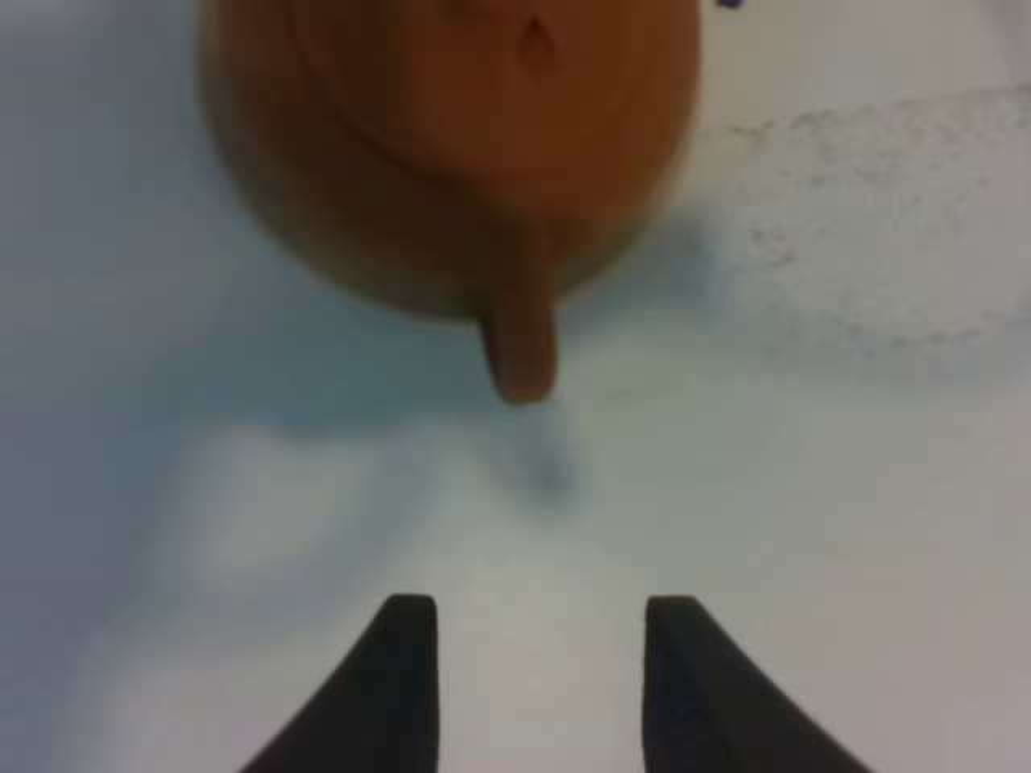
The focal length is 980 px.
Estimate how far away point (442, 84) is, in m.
0.152
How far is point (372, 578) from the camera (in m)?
0.229
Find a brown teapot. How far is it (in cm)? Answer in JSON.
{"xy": [463, 140], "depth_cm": 15.5}
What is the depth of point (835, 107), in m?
0.232
